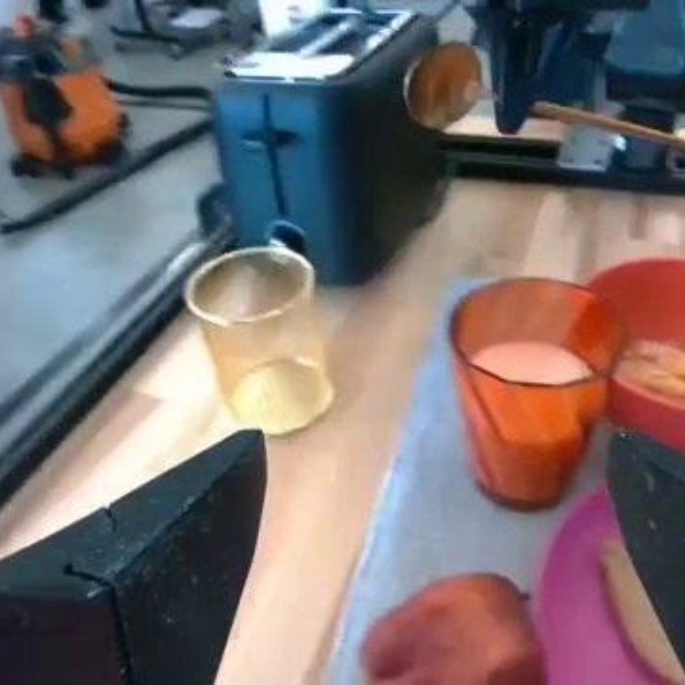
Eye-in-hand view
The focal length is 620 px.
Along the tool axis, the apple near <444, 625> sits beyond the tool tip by 105 millimetres.
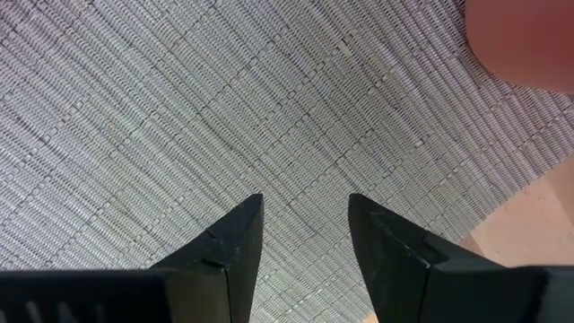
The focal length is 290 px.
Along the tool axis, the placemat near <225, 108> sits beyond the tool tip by 27 millimetres.
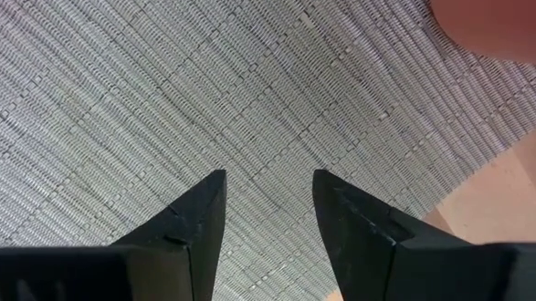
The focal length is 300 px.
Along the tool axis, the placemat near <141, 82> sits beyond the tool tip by 26 millimetres.
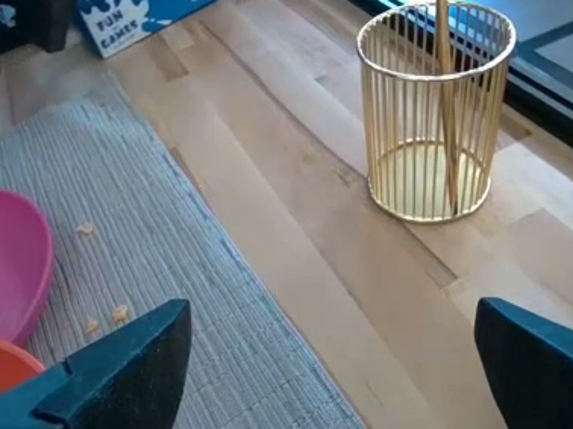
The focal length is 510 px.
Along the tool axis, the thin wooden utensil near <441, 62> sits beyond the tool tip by 198 millimetres.
